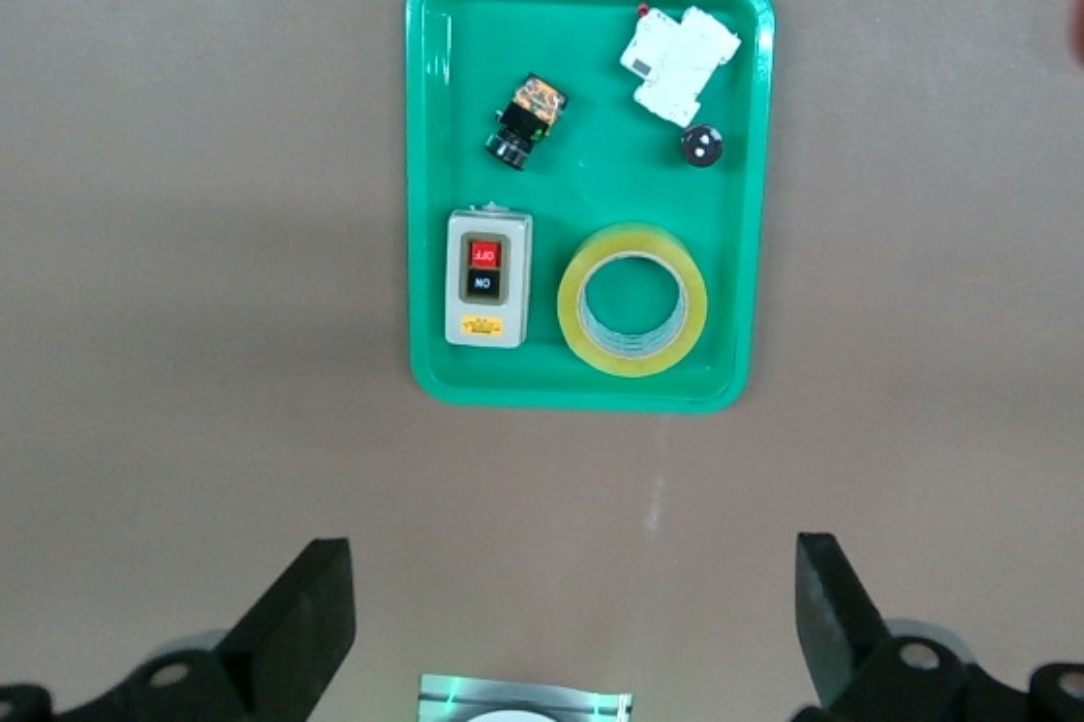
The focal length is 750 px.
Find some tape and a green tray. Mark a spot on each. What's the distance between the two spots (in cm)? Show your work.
Tape: at (626, 355), depth: about 56.7 cm
Green tray: at (488, 24), depth: about 55.4 cm
Gap in the image plane: about 26.6 cm
Depth gap = 56.7 - 55.4 = 1.3 cm
Distance = sqrt(gap in the image plane^2 + depth gap^2) = sqrt(26.6^2 + 1.3^2) = 26.6 cm
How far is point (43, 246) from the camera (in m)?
0.588
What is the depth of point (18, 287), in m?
0.594
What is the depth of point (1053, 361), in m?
0.617
